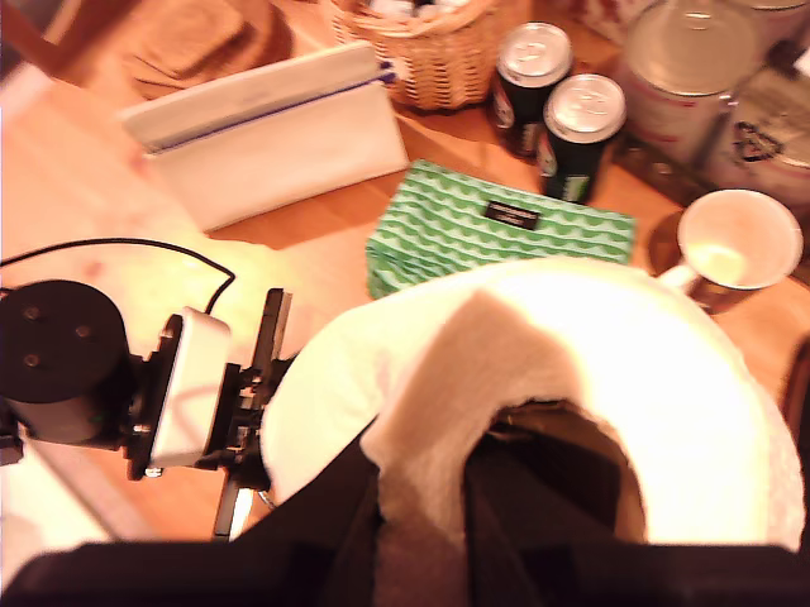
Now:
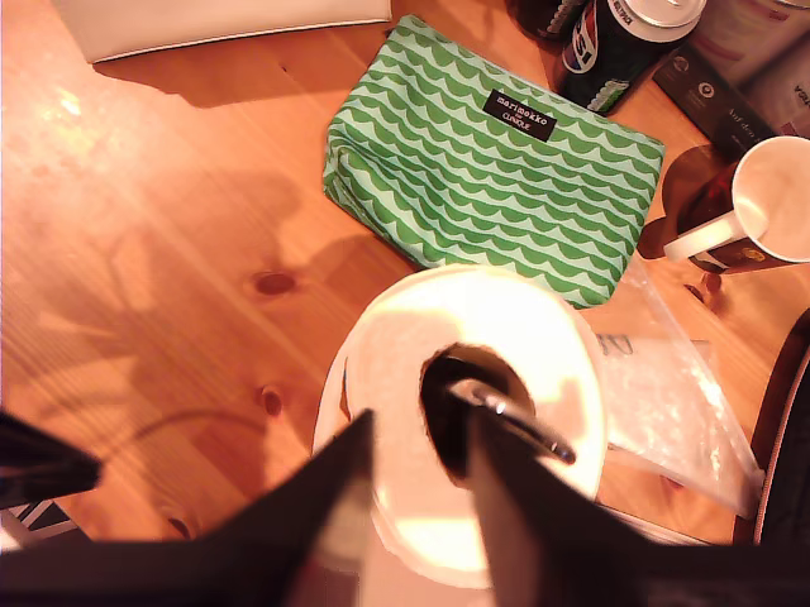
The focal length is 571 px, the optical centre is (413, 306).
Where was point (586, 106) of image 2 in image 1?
[563, 199]
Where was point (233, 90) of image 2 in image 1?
[299, 234]
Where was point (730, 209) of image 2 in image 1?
[685, 255]
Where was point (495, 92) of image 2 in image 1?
[490, 201]
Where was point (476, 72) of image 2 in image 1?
[474, 190]
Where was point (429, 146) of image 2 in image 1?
[441, 247]
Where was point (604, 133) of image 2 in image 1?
[581, 217]
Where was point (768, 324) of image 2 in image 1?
[770, 351]
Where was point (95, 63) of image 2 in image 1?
[207, 232]
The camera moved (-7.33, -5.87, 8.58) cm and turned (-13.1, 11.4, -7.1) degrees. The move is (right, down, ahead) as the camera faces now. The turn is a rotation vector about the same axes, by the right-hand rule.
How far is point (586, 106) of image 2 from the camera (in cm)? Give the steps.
Match in image 1: (563, 199)
Lens distortion: small
Corrected for the turn = (563, 199) rotated by (13.1, -11.4, 7.1) degrees = (473, 75)
Parallax in x = 473 - 586 = -113 px
Pixels from centre = 473 - 413 = 60 px
Depth = (focal length * move right - pixels from centre * move ahead) / parallax = (571 * (-7.33) - 60 * 8.58) / (-113) = (-4185.43 - 514.8) / (-113) = -4700.23 / (-113) = 41.6 cm
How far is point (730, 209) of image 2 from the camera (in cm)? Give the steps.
Match in image 1: (685, 255)
Lens distortion: small
Corrected for the turn = (685, 255) rotated by (13.1, -11.4, 7.1) degrees = (576, 154)
Parallax in x = 576 - 730 = -154 px
Pixels from centre = 576 - 413 = 163 px
Depth = (focal length * move right - pixels from centre * move ahead) / parallax = (571 * (-7.33) - 163 * 8.58) / (-154) = (-4185.43 - 1398.54) / (-154) = -5583.97 / (-154) = 36.3 cm
